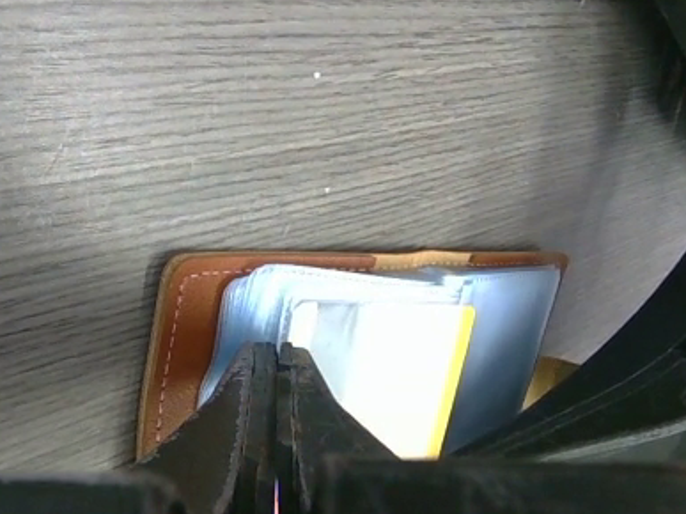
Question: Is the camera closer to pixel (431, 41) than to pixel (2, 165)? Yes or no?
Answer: No.

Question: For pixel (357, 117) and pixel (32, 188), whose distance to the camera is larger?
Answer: Pixel (357, 117) is further.

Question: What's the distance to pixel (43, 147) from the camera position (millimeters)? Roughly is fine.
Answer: Its depth is about 108 millimetres.

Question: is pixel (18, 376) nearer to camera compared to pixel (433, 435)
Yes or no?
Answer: Yes.

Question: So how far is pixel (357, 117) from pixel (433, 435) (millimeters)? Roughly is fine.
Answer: Approximately 95 millimetres.

